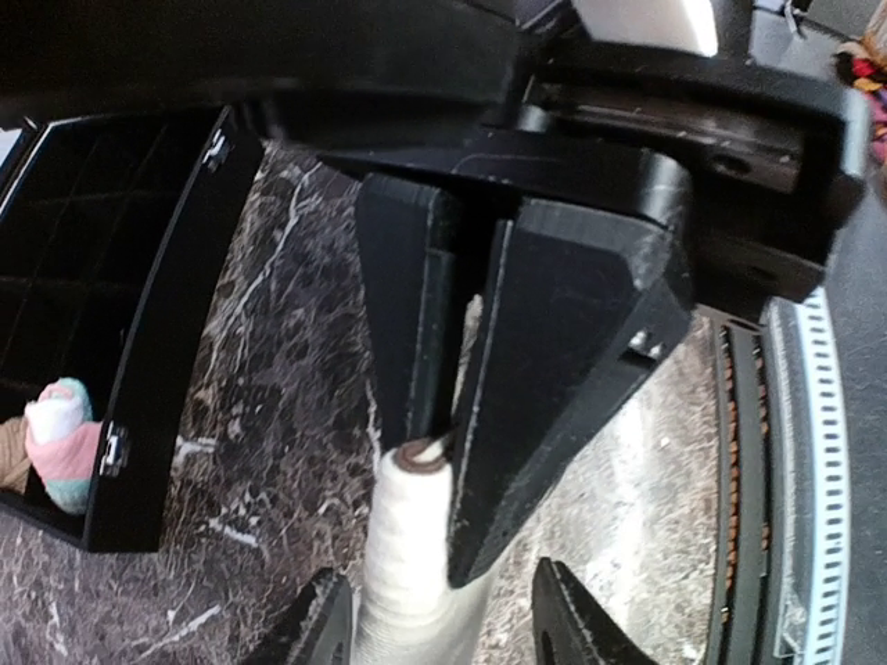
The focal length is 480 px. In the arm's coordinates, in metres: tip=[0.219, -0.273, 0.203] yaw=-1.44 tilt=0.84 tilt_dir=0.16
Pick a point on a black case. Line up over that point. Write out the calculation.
Black case: pixel (121, 207)
Where the gripper would land: (443, 587)
Error right in the picture ≈ -0.261 m
Error up in the picture ≈ 0.241 m
Picture right, in the arm's axes = (cos(yaw), sin(yaw)) = (cos(-1.44), sin(-1.44)) = (0.130, -0.991)
Picture up, in the arm's axes = (-sin(yaw), cos(yaw)) = (0.991, 0.130)
Move = error right · picture right + error up · picture up = -0.261 · (0.130, -0.991) + 0.241 · (0.991, 0.130) = (0.205, 0.290) m
Goal = tip + move = (0.219, -0.273) + (0.205, 0.290) = (0.424, 0.017) m
Length of the move = √(0.205² + 0.290²) = 0.355 m
Lined up already (within 0.02 m)? 0.355 ≥ 0.02, so no
